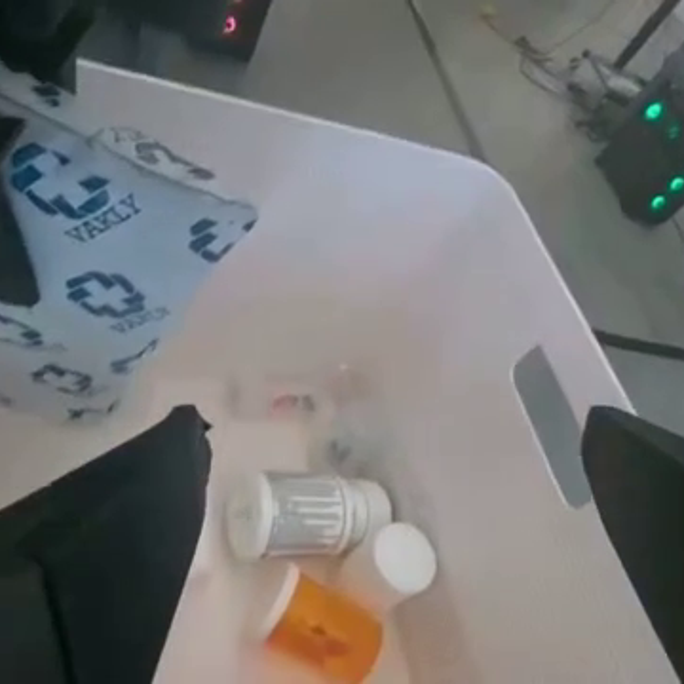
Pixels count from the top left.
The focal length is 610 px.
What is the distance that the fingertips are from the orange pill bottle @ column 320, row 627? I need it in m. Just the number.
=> 0.273
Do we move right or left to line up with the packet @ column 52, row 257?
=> left
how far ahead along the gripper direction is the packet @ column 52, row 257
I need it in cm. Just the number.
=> 9.3
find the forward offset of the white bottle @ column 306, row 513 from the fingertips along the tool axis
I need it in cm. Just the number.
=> 20.1
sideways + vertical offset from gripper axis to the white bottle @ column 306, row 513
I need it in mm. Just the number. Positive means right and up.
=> (-33, -164)
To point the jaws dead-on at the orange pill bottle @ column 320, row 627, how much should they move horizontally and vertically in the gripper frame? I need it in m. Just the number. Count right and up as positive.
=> (-0.025, -0.215)
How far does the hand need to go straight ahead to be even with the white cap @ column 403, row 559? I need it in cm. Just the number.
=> 18.2
